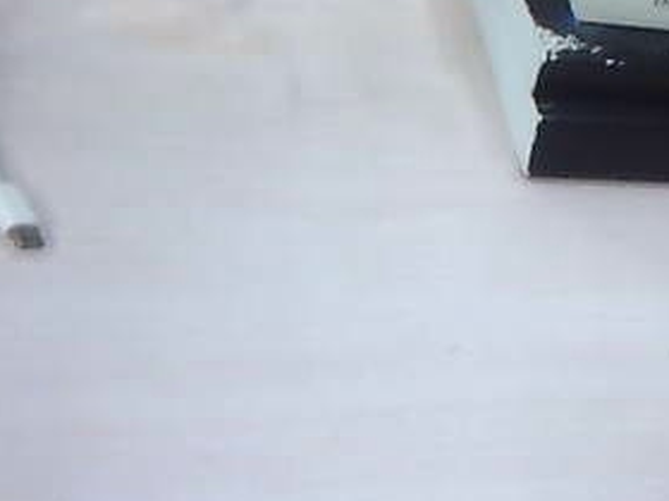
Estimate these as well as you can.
**Estimate the true distance between the spot at (285, 442) and the spot at (75, 182). Report lengths in metres. Format: JSON**
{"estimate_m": 0.13}

**Judging by depth only, is the spot at (285, 442) nearer to the viewer than the spot at (421, 234)? Format: JSON**
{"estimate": true}

**Work out how far the spot at (75, 182) is from the camera's viewpoint. Report lengths in metres. Format: JSON**
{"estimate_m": 0.38}

**What's the range from the camera to the spot at (5, 122)? Report lengths in metres. Format: JSON**
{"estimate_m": 0.40}

